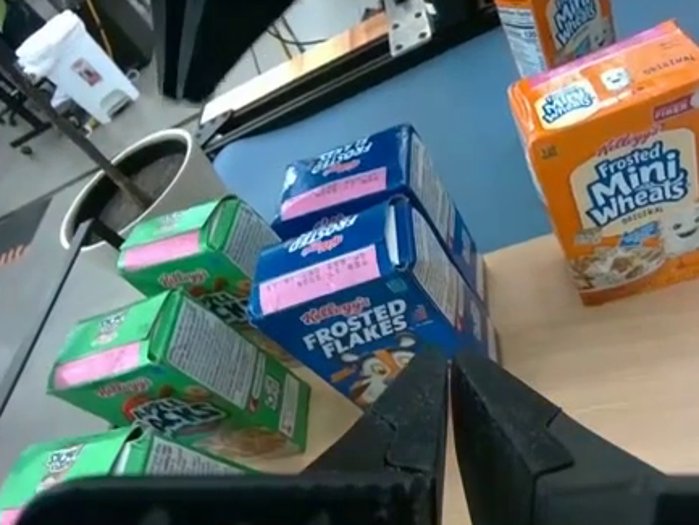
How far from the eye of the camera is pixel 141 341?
242mm

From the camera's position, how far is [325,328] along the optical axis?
22.0 cm

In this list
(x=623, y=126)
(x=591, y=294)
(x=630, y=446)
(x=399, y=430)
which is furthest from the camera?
(x=591, y=294)

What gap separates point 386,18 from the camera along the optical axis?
674 millimetres

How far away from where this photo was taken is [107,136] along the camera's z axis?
144.68 inches

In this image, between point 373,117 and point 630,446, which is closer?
point 630,446

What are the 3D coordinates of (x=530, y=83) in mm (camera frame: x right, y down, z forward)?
(76, -75, 214)

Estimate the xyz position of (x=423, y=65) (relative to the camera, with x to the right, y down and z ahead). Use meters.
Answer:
(0.084, -0.220, 0.582)

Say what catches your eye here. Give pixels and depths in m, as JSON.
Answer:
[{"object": "blue boxes", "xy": [362, 286], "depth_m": 0.197}]

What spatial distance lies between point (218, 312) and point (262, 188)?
0.995 ft

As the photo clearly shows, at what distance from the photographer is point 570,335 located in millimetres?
267

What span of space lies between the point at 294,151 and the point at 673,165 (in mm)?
457

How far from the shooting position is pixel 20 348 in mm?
2501

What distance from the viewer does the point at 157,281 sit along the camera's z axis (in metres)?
0.293

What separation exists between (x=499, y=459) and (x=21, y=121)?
539.8 centimetres

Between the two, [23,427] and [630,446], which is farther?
[23,427]

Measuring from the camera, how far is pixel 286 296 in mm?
209

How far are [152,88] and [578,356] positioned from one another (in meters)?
4.065
